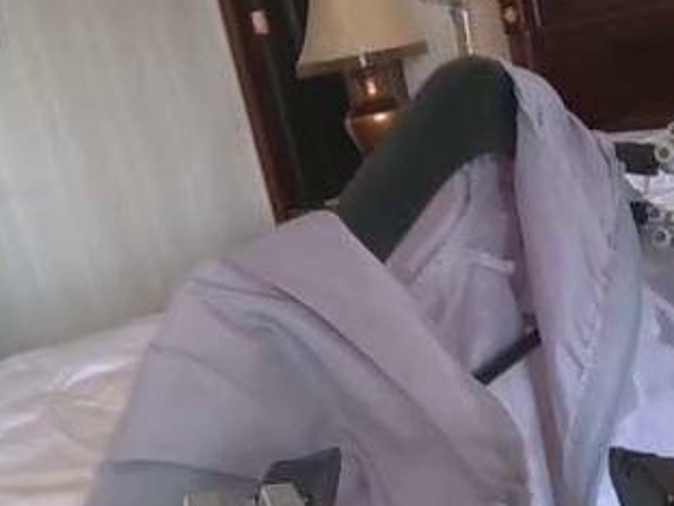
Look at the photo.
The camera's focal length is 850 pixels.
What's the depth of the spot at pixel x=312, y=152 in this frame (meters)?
4.07 m.
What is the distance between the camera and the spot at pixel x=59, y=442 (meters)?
1.15 m.
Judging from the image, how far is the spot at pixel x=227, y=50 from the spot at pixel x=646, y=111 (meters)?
2.32 m.
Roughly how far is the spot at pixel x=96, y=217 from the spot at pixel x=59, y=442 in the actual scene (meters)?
2.71 m.
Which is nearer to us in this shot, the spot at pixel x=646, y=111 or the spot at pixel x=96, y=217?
The spot at pixel x=646, y=111.
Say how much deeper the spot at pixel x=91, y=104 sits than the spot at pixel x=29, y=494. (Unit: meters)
2.72 m.
